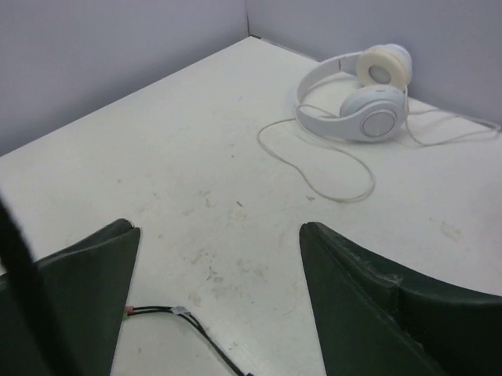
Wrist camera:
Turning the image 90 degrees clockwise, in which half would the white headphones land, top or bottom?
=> Bottom.
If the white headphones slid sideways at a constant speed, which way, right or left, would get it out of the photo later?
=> Left.
